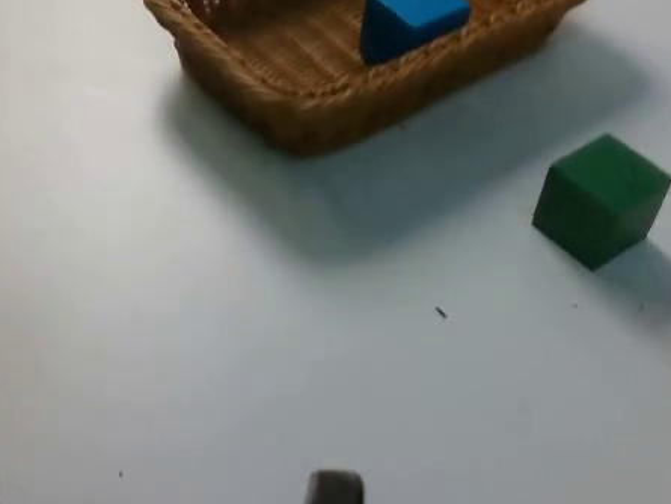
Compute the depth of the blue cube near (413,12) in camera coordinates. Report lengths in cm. The blue cube near (413,12) lies at roughly 59.6cm from the camera.
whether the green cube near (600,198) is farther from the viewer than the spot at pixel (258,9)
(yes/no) No
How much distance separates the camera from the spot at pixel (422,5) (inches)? The distance between the lens and the spot at pixel (422,5) is 23.8in.
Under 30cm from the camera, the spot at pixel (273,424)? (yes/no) No
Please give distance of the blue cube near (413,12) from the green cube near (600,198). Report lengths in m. The straight-line distance between the blue cube near (413,12) and the green cube near (600,198) is 0.177m.
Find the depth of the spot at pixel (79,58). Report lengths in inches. Looking through the camera, the spot at pixel (79,58) is about 25.4in away.
